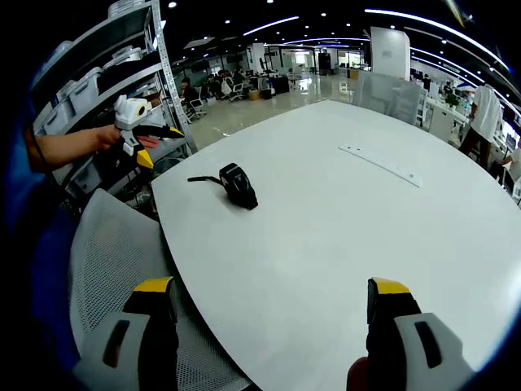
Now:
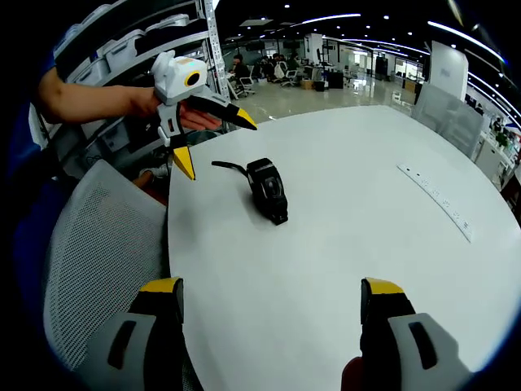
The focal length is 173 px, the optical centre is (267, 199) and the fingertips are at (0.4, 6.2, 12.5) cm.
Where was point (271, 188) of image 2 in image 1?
[241, 182]
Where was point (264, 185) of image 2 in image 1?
[235, 180]
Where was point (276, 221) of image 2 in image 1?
[250, 207]
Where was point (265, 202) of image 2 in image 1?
[238, 194]
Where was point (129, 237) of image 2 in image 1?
[137, 247]
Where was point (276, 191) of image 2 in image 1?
[245, 184]
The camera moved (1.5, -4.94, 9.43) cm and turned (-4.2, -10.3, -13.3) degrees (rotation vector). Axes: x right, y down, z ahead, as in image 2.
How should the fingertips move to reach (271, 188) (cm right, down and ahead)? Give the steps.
Match in image 1: (241, 182)
Lens distortion: small
Corrected for the turn = (241, 182) rotated by (4.2, 10.3, 13.3) degrees = (278, 167)
Disparity in y = 167 - 188 = -21 px
Pixels from centre = 167 - 199 = -32 px
Depth = (focal length * move down - pixels from centre * move ahead) / disparity = (173 * (-4.94) - (-32) * 9.43) / (-21) = (-854.62 - (-301.76)) / (-21) = -552.86 / (-21) = 26.3 cm
Right of the camera = (x - centre x) * depth / focal length = (271 - 267) * 26.3 / 173 = 0.6 cm
Down from the camera = (y - centre y) * depth / focal length = (188 - 199) * 26.3 / 173 = -1.7 cm
Offset = (right, down, depth) - fingertips = (0.6, -1.7, 26.3) - (0.4, 6.2, 12.5) = (0.2, -7.9, 13.8) cm
Between the fingers? no
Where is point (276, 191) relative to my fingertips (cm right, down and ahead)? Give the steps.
Match in image 1: (245, 184)
Lens distortion: small
Corrected for the turn = (245, 184) rotated by (4.2, 10.3, 13.3) degrees = (281, 170)
Disparity in y = 170 - 191 = -21 px
Pixels from centre = 170 - 199 = -29 px
Depth = (focal length * move down - pixels from centre * move ahead) / disparity = (173 * (-4.94) - (-29) * 9.43) / (-21) = (-854.62 - (-273.47)) / (-21) = -581.15 / (-21) = 27.7 cm
Right of the camera = (x - centre x) * depth / focal length = (276 - 267) * 27.7 / 173 = 1.4 cm
Down from the camera = (y - centre y) * depth / focal length = (191 - 199) * 27.7 / 173 = -1.3 cm
Offset = (right, down, depth) - fingertips = (1.4, -1.3, 27.7) - (0.4, 6.2, 12.5) = (1.0, -7.5, 15.2) cm
Between the fingers? no
